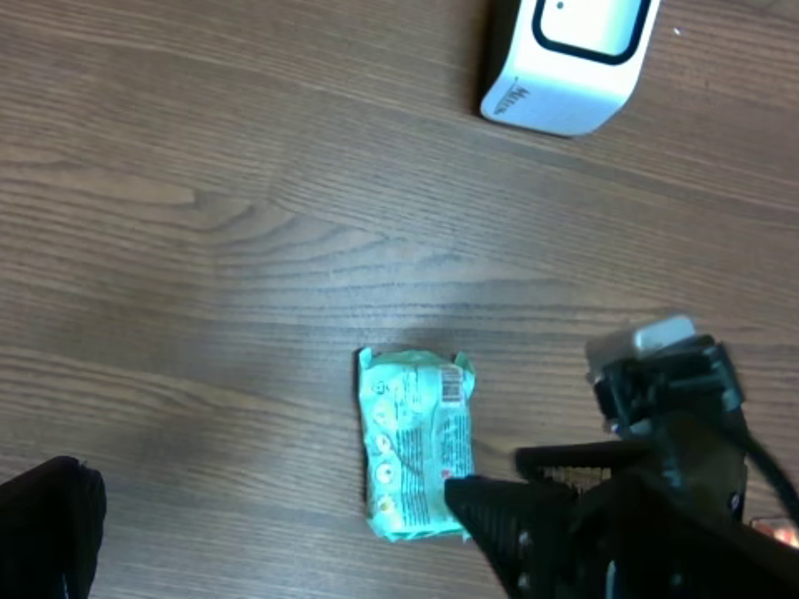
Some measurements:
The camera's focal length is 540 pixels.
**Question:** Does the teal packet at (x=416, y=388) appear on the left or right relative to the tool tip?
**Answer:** Right, judging by the image.

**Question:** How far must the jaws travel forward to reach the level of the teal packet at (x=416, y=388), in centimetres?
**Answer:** Close to 22.6 cm.

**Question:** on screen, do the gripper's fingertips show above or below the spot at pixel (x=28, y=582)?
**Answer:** The gripper's fingertips appear above the spot at pixel (x=28, y=582) in the photo.

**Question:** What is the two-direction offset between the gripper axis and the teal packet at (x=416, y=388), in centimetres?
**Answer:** Go 4.5 cm right and 13.7 cm down.

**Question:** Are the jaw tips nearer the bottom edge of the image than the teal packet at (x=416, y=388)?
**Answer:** Yes.

